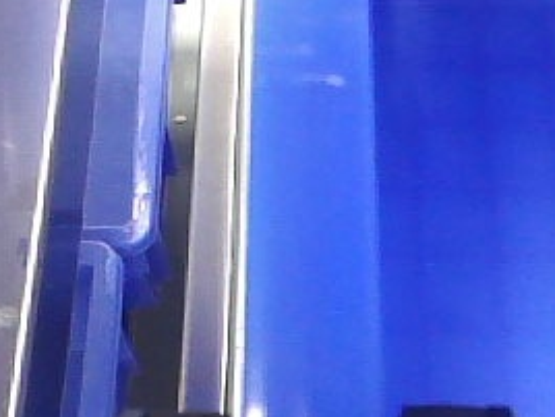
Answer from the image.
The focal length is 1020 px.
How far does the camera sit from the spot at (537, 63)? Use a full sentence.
Measured from the camera, the spot at (537, 63) is 12.4 inches away.

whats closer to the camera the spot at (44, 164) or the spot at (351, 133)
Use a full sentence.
Looking at the spot at (44, 164) and the spot at (351, 133), what sits nearer the lens is the spot at (351, 133).

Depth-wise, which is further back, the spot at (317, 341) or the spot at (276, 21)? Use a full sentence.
Depth comparison of the spot at (317, 341) and the spot at (276, 21): the farther is the spot at (276, 21).

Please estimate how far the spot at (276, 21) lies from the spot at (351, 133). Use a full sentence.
In the real scene, the spot at (276, 21) and the spot at (351, 133) are separated by 0.9 inches, point to point.

